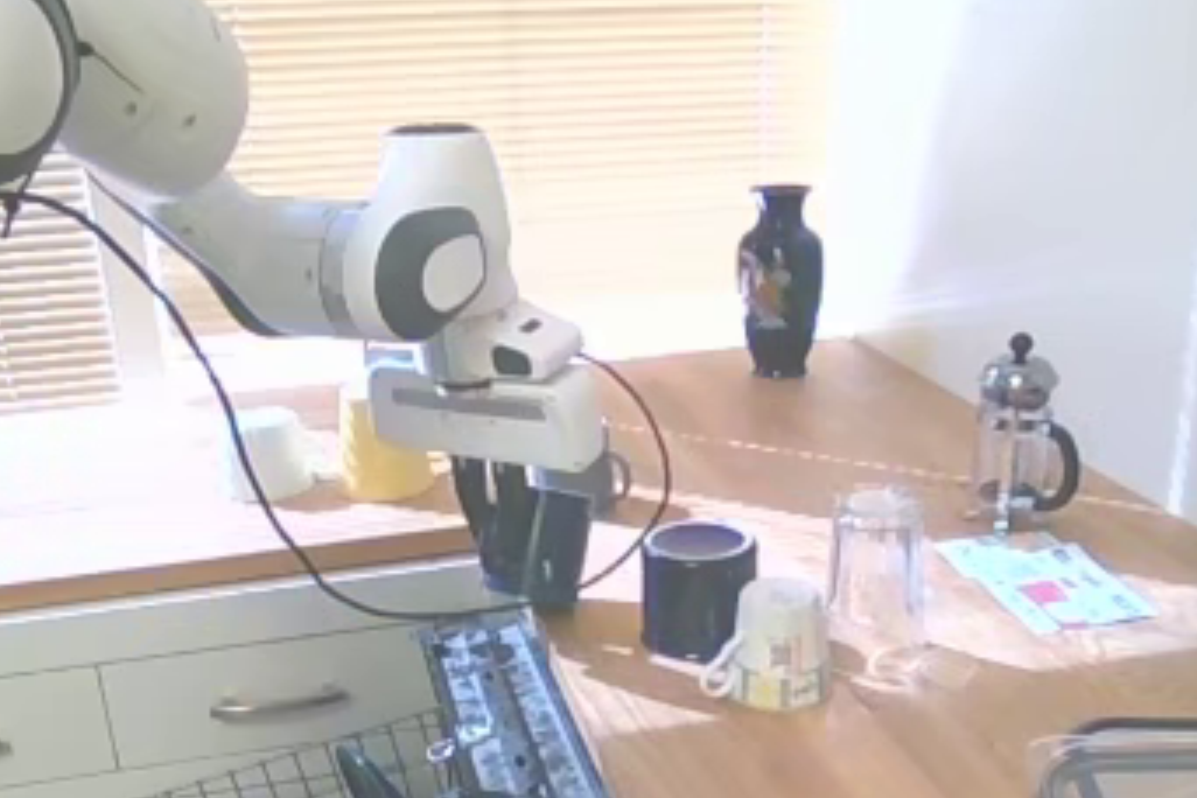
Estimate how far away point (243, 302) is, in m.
0.956
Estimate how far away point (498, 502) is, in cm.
110.0
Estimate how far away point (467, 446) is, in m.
1.078
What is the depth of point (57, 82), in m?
0.570
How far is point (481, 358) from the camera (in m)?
1.004
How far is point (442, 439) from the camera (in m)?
1.088
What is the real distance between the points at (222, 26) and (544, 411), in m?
0.378
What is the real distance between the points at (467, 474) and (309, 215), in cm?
25.5
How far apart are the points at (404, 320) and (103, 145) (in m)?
0.250
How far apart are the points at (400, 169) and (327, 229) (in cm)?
6.7
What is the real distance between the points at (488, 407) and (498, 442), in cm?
2.8
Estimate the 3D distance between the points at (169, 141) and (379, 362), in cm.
38.2
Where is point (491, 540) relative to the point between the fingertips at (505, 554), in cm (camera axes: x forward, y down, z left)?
-0.9, -1.1, 1.1
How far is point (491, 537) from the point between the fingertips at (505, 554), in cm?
2.1
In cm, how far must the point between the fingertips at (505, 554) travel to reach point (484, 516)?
4.2
